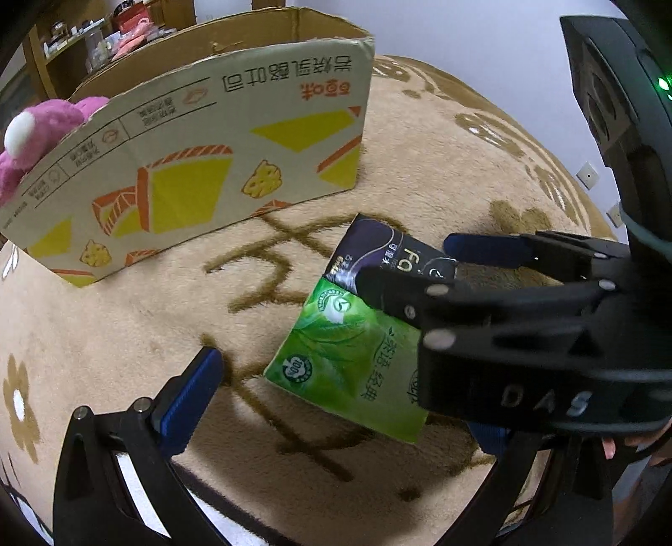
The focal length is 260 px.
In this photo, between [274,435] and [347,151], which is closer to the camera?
[274,435]

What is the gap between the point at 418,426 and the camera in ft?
0.312

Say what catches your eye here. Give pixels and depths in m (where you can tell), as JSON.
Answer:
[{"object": "green tissue pack", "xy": [348, 360], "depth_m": 0.102}, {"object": "pink plush toy", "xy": [37, 135]}, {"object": "cardboard box", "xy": [189, 176], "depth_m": 0.113}]

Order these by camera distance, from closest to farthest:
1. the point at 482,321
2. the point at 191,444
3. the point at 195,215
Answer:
the point at 482,321 → the point at 191,444 → the point at 195,215

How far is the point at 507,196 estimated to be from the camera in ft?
0.624

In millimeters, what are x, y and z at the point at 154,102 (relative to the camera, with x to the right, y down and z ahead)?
(-71, -69, 68)

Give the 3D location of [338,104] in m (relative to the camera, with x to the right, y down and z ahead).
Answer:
(0.003, -0.084, 0.109)

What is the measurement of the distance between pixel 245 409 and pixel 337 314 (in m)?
0.072

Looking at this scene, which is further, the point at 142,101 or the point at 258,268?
the point at 258,268

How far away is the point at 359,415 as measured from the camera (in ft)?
0.310

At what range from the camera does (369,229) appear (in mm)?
137

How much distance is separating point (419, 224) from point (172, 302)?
170mm

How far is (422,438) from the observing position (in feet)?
0.384

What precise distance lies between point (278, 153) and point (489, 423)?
144 mm

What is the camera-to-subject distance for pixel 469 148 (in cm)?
21.2

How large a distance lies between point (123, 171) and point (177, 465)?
0.529 feet

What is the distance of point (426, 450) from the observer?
4.49 inches

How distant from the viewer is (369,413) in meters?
0.095
